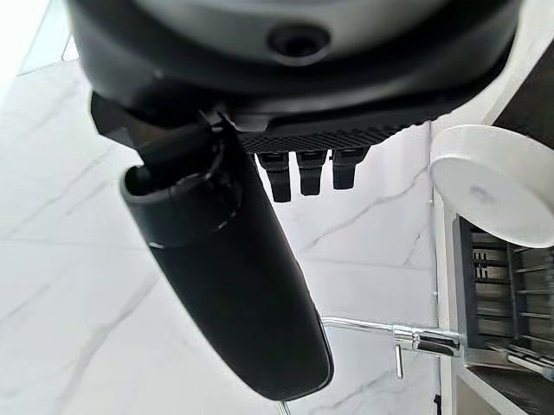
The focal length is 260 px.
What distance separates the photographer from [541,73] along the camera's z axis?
218mm

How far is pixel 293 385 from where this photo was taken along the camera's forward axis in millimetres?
77

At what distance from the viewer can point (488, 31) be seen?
0.04 m

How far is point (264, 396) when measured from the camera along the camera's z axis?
0.08 m

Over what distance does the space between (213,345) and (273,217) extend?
3.7cm

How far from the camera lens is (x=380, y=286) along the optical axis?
0.56m

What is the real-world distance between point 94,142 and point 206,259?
968 millimetres

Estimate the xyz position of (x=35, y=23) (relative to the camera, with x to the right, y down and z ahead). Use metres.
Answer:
(-0.880, -0.707, 0.926)

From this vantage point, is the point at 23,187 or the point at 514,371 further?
the point at 23,187

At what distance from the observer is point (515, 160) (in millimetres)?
219

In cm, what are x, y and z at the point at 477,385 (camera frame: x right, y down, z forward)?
(26.3, 22.1, 33.9)

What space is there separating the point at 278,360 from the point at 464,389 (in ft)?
1.51

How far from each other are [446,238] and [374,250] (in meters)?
0.14

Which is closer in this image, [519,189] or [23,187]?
[519,189]

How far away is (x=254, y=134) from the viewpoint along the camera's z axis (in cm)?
6.3

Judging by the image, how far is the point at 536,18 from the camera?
0.20 meters

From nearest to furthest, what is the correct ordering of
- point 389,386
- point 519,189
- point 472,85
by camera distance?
point 472,85 < point 519,189 < point 389,386

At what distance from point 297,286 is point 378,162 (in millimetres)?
636

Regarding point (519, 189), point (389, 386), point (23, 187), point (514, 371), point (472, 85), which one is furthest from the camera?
point (23, 187)

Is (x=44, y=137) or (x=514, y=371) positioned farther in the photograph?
(x=44, y=137)

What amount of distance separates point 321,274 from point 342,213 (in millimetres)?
156

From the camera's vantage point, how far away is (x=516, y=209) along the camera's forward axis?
24.3 centimetres

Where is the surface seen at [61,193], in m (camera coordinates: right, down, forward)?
(-0.653, -0.072, 0.793)
